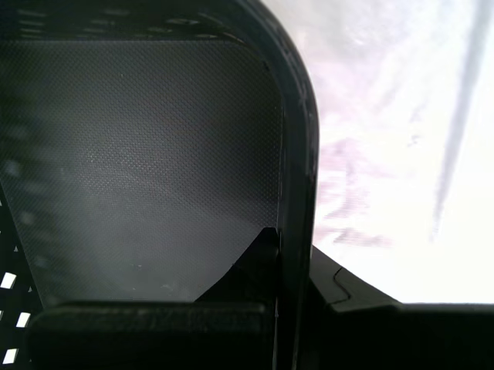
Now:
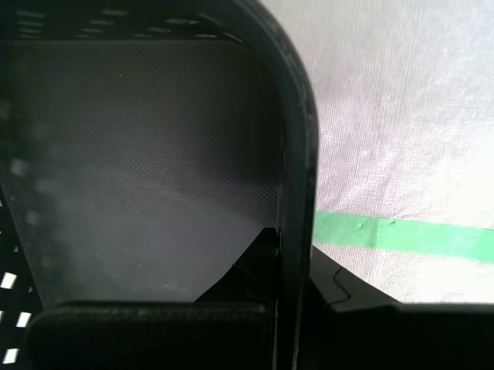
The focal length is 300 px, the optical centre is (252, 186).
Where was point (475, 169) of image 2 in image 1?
out of view
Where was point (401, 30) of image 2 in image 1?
out of view
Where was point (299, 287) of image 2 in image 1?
on the gripper
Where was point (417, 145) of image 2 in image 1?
out of view
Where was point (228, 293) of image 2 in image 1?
on the gripper
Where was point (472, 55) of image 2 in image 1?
out of view
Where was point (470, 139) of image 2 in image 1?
out of view
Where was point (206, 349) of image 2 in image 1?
on the gripper
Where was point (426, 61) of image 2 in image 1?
out of view
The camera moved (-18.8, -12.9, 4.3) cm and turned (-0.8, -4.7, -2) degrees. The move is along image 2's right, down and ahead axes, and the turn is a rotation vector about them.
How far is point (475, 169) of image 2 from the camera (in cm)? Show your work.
Match in image 1: out of view, so can't triangulate
Depth by eye ≈ 15.3 cm
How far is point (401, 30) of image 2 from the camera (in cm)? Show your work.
Match in image 1: out of view, so can't triangulate
Depth by eye ≈ 14.2 cm
